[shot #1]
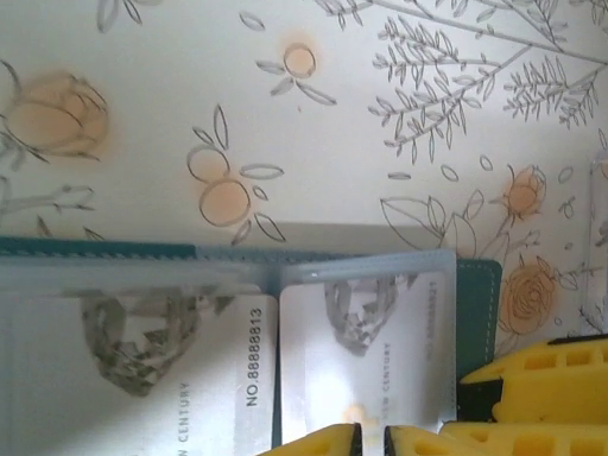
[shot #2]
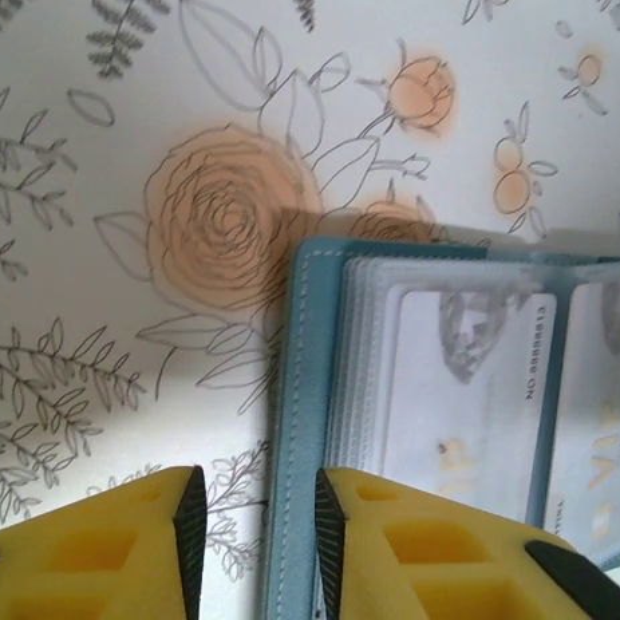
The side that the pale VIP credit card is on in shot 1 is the left.
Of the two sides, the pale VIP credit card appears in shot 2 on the right.
